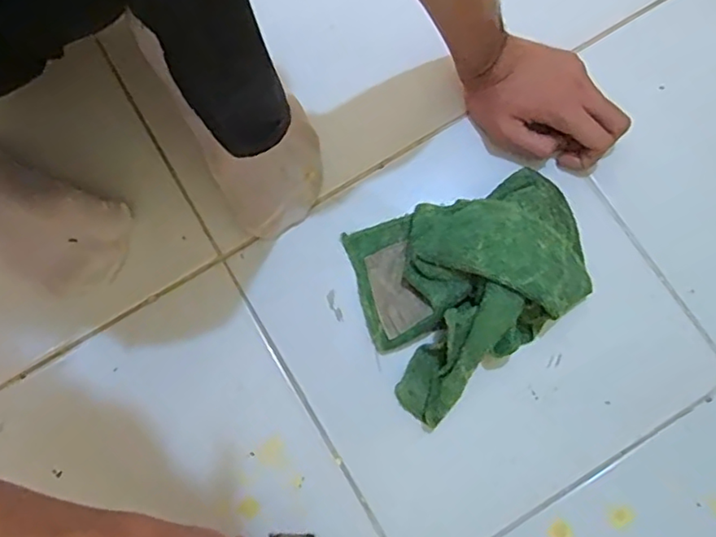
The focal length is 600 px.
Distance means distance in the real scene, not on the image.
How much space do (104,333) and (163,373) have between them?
58 millimetres

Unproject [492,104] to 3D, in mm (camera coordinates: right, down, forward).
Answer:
(109, -132, 487)

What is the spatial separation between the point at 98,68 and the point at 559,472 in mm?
524

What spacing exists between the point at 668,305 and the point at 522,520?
20.4 centimetres

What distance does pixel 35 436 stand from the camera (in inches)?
18.77

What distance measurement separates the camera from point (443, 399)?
1.468 ft

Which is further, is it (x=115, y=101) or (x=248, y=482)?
(x=115, y=101)

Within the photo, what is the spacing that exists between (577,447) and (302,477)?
0.696 ft

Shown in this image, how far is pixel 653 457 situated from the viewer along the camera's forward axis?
18.01 inches

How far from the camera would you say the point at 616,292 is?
0.493 meters

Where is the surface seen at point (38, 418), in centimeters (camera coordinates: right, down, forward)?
(-25.4, 11.9, 48.0)

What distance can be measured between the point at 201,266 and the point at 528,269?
0.866ft

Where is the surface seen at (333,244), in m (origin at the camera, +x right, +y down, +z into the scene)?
(-0.021, -0.020, 0.504)

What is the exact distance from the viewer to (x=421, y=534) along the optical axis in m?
0.456

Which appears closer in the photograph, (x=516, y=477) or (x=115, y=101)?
(x=516, y=477)

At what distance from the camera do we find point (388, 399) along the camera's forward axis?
47.9cm

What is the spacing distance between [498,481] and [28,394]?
0.377 meters

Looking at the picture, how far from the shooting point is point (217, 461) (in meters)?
0.469

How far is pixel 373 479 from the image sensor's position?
0.465 meters

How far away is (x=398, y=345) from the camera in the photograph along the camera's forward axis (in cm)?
47.1
